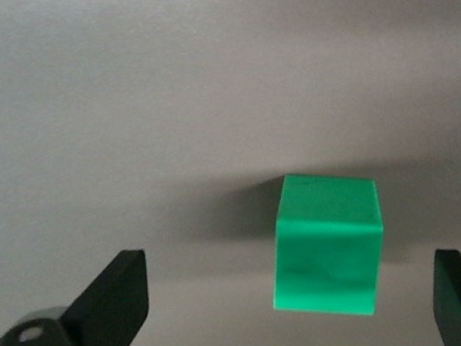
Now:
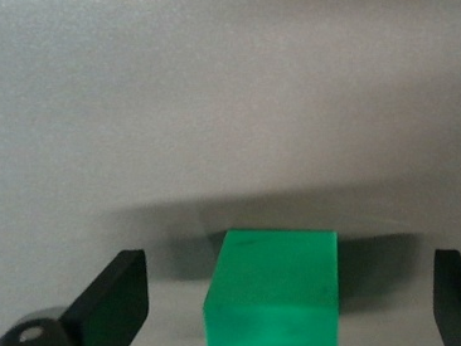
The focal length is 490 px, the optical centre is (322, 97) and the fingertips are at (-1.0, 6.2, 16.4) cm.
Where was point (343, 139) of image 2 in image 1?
[378, 124]
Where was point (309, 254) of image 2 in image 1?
[354, 194]
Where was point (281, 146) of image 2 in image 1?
[320, 130]
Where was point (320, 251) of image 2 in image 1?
[363, 192]
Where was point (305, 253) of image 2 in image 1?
[351, 193]
